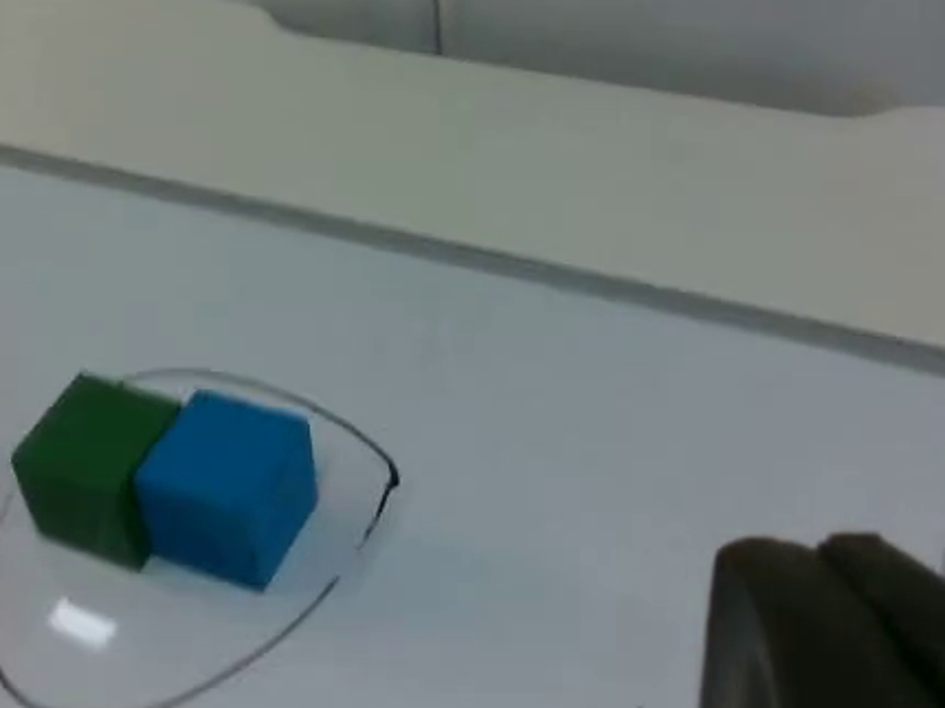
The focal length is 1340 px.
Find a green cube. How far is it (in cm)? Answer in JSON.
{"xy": [82, 451], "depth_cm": 50.6}
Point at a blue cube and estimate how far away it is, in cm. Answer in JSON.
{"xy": [227, 484], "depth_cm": 48.7}
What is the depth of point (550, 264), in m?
0.651
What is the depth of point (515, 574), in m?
0.507
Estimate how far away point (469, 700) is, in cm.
46.7
